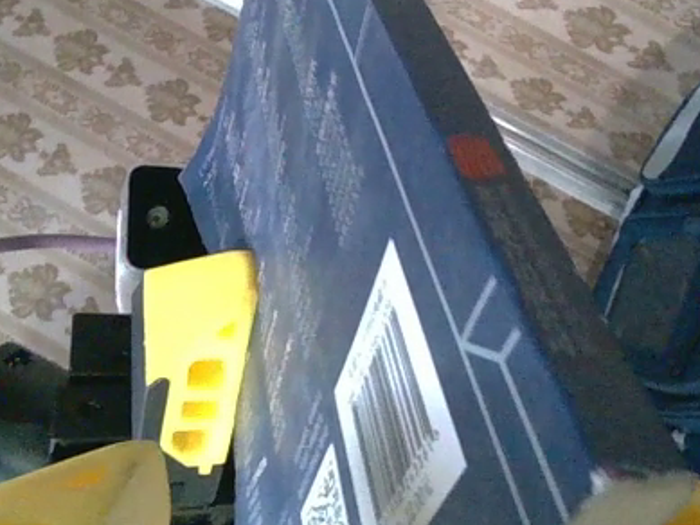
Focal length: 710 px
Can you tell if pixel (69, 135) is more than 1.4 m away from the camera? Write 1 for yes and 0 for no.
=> 0
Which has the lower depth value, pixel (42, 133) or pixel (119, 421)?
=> Pixel (119, 421).
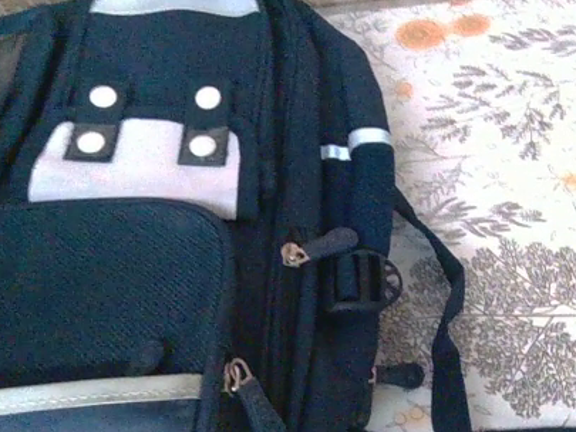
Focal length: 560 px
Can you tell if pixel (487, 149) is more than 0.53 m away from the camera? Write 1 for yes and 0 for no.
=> 0
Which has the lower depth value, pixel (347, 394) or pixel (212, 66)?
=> Pixel (347, 394).
